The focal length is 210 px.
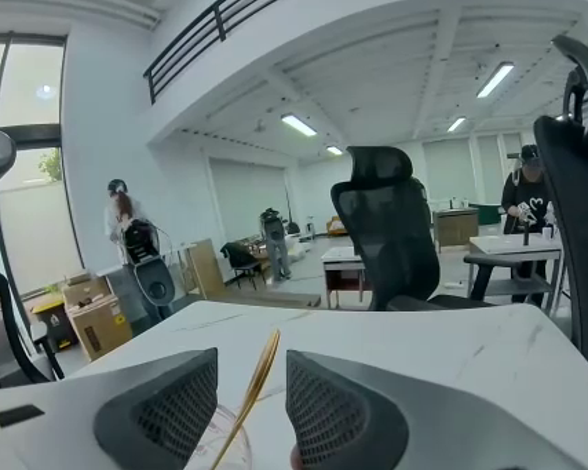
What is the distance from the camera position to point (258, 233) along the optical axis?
15.551ft

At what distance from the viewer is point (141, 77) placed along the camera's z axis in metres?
2.282

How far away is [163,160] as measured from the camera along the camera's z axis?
8.697 ft

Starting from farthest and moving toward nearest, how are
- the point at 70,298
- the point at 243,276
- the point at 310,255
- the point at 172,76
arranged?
the point at 310,255 → the point at 243,276 → the point at 172,76 → the point at 70,298

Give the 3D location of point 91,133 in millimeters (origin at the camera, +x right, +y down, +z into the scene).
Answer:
(-2410, -1355, 1703)

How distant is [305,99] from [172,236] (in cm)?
270.5

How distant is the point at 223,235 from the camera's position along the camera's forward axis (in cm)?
361.0

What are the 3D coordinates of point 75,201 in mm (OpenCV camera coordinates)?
(-2390, -437, 1534)

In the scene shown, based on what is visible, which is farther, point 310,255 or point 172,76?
point 310,255

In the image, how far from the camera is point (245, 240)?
4214mm

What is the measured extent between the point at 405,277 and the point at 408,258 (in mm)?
77

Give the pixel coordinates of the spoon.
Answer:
(233, 434)

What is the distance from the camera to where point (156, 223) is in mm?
2454

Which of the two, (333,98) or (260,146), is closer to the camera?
(333,98)

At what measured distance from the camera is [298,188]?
21.153 feet

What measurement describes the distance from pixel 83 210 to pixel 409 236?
9.639ft

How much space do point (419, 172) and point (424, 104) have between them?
8.843 ft

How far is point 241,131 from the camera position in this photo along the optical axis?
3.668 m
